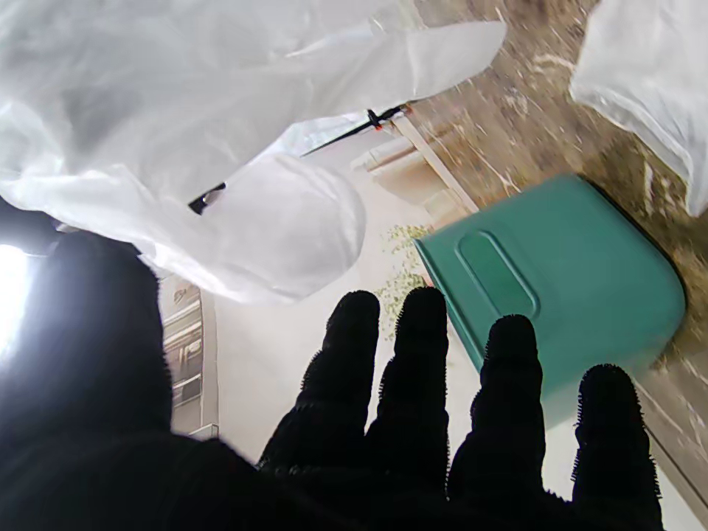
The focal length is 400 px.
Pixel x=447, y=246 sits 0.31 meters from the camera.
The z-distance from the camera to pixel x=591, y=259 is 0.27 meters.
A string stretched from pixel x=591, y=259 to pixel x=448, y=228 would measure 0.11 meters.
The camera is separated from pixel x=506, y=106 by 0.39 meters.
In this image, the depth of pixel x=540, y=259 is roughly 0.28 meters.
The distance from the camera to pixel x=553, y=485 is 0.52 meters.
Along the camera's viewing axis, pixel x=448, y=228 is 0.32 meters out.
